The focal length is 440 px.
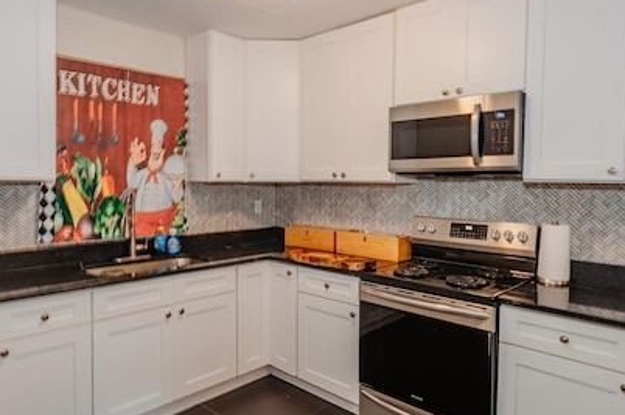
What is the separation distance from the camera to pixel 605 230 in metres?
2.19

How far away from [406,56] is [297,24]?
30.8 inches

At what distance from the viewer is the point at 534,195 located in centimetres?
242

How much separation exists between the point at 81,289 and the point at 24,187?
2.54ft

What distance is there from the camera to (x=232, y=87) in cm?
306

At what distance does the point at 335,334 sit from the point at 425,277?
2.31 ft

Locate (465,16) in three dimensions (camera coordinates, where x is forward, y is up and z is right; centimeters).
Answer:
(229, 102, 81)

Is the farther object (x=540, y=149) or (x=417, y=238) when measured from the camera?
(x=417, y=238)

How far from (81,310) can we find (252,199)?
1.67 m

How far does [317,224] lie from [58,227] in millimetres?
1804

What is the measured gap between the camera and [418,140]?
246 centimetres

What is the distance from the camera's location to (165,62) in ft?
10.0

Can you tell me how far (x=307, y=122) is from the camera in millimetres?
3128

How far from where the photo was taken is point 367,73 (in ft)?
9.03

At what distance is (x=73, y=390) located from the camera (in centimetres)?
218

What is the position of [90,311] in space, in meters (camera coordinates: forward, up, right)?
(2.22, -0.52, -1.11)

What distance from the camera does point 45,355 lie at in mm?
2077

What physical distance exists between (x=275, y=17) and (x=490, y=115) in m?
1.44

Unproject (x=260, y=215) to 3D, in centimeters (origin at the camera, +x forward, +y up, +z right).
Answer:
(368, -6, -44)

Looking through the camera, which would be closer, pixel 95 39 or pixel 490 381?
pixel 490 381
